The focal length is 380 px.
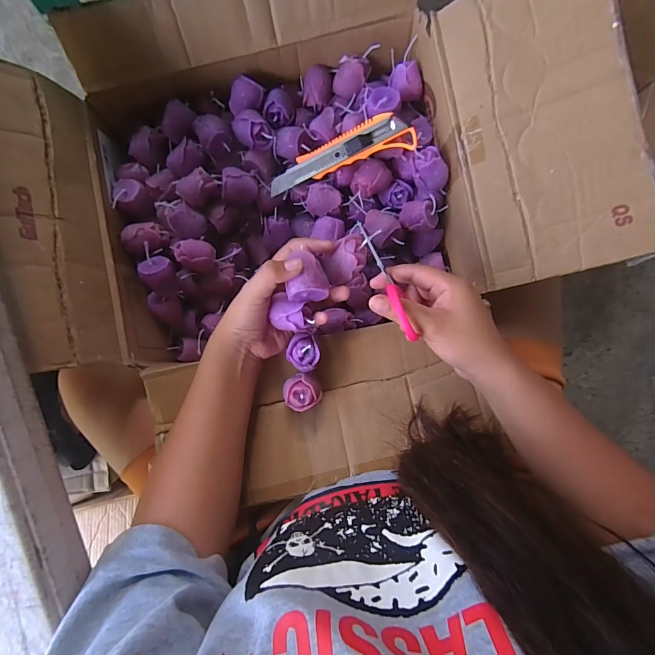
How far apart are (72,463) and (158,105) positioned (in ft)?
1.61

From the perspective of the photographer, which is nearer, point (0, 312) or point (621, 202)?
point (0, 312)

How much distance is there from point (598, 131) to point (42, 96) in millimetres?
534

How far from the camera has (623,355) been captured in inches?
37.63

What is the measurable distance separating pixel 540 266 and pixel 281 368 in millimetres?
277

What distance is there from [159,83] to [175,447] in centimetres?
39.9

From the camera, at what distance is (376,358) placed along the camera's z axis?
0.40 meters

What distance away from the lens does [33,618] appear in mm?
241

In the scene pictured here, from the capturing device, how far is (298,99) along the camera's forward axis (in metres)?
0.47

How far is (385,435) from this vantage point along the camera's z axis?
37.6 cm

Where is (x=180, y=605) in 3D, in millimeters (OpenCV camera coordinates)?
(-98, 186, 242)

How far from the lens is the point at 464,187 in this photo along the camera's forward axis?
1.341 ft

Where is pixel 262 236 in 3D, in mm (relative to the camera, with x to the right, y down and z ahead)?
(-83, -113, 484)

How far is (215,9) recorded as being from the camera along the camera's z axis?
404mm

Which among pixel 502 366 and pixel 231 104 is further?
pixel 231 104

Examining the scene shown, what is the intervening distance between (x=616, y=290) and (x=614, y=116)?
0.75 m

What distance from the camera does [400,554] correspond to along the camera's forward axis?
0.823ft

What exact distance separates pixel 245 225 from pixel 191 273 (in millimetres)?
94

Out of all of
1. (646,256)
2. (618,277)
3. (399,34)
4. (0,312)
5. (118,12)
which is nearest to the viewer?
(0,312)

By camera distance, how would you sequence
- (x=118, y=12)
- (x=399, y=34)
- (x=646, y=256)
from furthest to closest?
(x=399, y=34)
(x=118, y=12)
(x=646, y=256)

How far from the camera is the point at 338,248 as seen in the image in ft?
1.15

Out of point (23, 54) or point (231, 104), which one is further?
point (23, 54)

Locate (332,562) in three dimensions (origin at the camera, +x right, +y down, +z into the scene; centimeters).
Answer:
(0.3, 15.8, 24.7)
